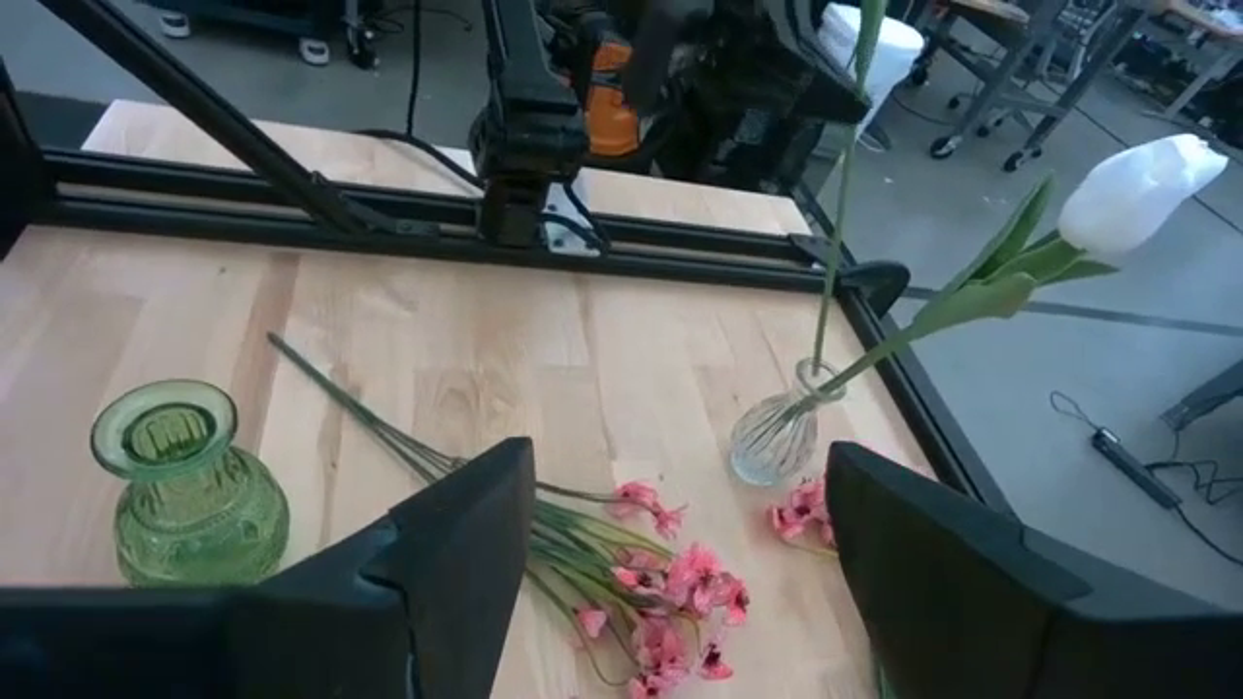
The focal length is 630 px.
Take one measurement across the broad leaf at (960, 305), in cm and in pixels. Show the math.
Real size: about 6.3 cm
Opposite edges: (915, 316), (1034, 289)
Size in pixels = sqrt((1034 - 915)^2 + (316 - 289)^2) = 122 px
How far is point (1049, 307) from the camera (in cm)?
265.2
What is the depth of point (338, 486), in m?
0.396
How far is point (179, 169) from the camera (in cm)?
51.3
